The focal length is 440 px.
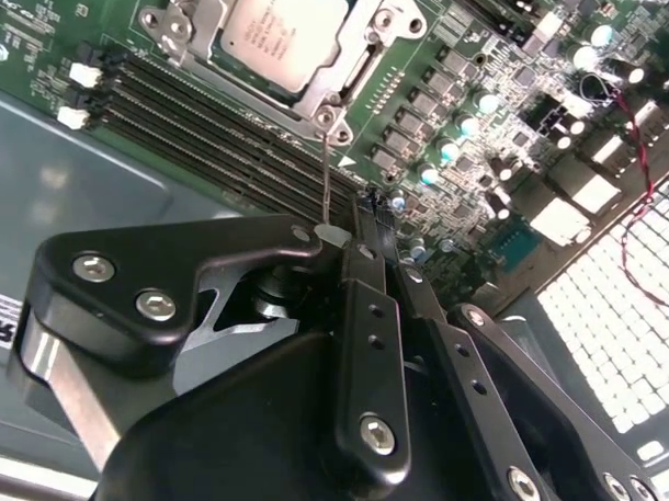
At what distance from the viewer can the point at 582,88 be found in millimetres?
190

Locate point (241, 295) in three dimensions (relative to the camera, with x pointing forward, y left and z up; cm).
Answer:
(10.8, 2.3, -1.1)

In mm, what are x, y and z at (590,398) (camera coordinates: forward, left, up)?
(166, -98, -57)

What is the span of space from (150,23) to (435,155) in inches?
5.47

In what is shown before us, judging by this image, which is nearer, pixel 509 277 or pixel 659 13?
pixel 659 13

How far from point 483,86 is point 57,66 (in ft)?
0.62

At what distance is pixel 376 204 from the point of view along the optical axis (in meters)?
0.16

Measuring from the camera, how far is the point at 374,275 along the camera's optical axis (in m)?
0.11

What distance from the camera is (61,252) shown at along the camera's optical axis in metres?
0.07

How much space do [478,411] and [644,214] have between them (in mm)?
153

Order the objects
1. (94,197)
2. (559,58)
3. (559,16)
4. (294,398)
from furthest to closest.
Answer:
(94,197)
(559,58)
(559,16)
(294,398)

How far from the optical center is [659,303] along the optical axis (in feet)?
0.52

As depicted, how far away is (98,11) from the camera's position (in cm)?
17.5

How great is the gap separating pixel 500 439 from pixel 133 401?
0.195 feet

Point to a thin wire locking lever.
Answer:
(326, 171)

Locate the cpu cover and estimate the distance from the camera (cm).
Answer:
(361, 70), 18.5 cm

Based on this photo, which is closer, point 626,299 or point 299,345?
point 299,345

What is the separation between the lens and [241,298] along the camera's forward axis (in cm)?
10.8

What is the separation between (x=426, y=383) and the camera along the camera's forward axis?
0.293ft
